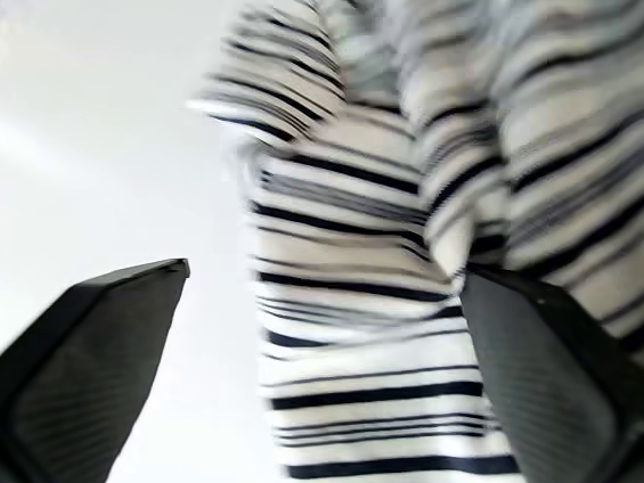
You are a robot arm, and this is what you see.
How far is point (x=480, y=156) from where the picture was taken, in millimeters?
95 mm
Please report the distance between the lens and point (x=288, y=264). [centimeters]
11.1 cm
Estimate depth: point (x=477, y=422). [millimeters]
90 mm
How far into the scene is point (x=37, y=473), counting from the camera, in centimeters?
4.8 cm
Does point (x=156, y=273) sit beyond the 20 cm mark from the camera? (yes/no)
No
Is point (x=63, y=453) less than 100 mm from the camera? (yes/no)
Yes
